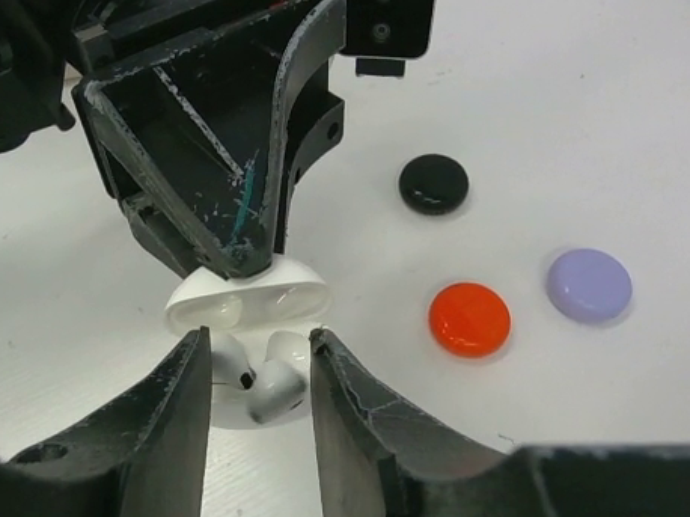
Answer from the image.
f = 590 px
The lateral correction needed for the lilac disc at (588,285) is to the right.
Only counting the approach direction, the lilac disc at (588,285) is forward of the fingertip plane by 0.14 metres.
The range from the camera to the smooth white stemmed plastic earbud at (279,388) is 0.15 metres.
